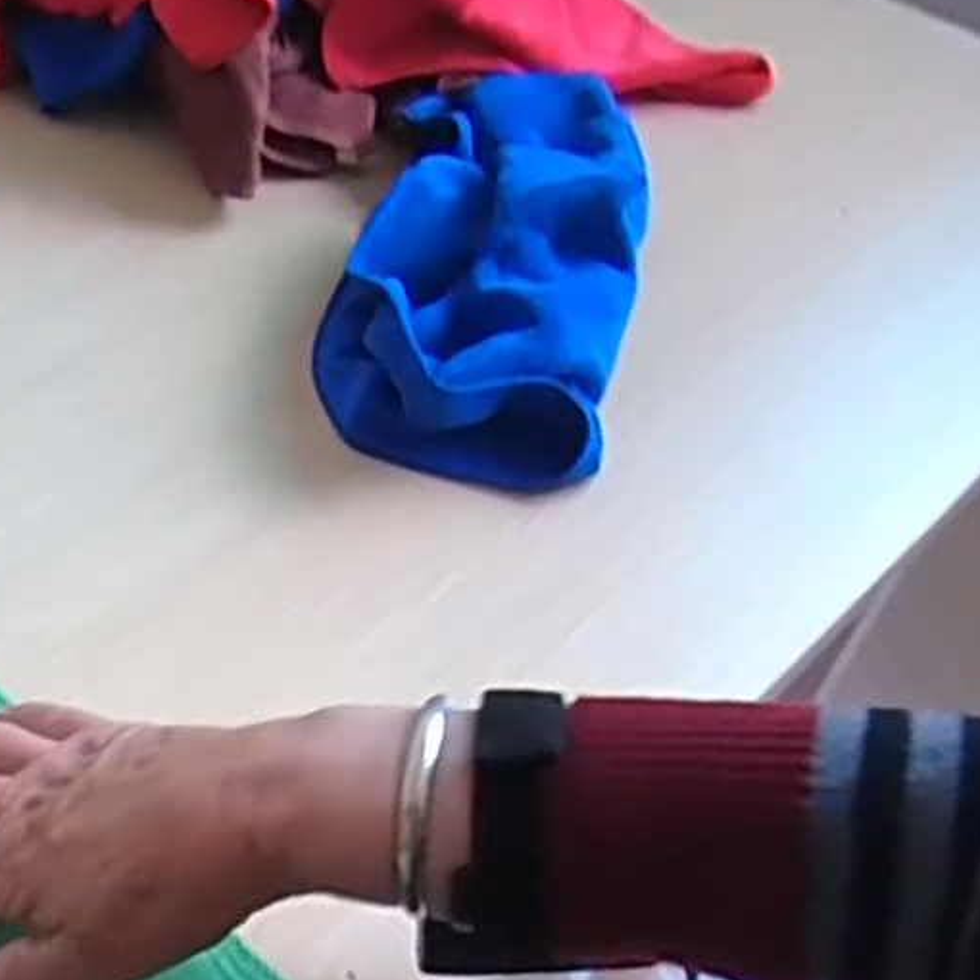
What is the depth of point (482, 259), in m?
0.602
